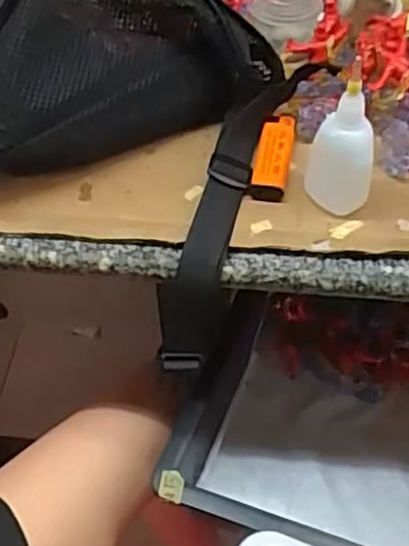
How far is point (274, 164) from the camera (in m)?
0.471
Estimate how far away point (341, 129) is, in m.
0.409
